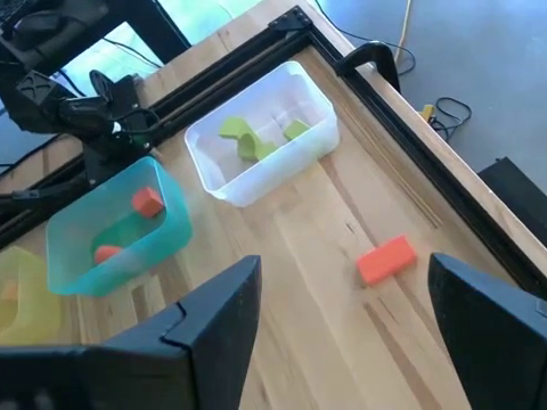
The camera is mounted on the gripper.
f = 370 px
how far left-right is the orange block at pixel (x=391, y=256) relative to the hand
right 73 mm

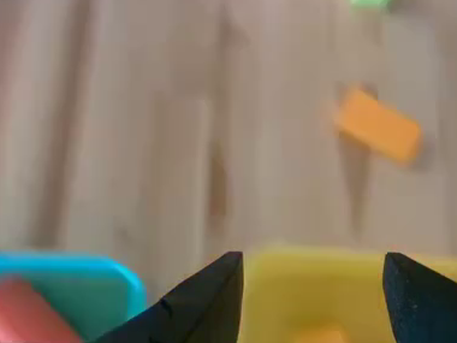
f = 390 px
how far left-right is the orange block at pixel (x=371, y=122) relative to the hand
right 52 mm

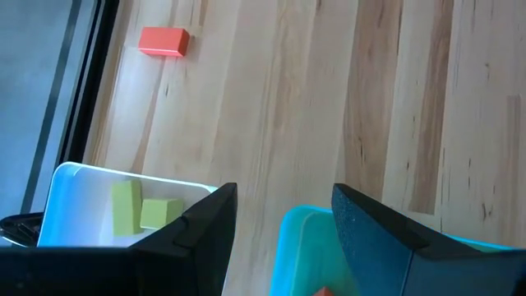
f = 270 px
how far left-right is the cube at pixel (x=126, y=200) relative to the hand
left 167 mm

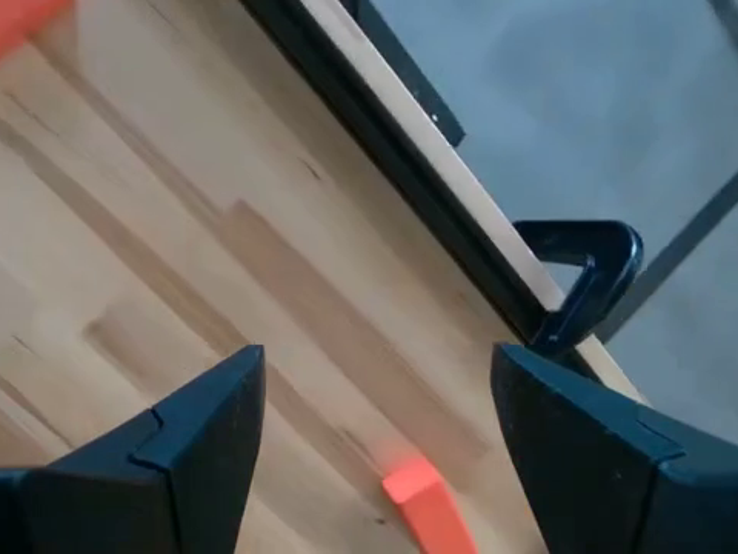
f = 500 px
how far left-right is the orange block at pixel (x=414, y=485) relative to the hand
right 36 mm

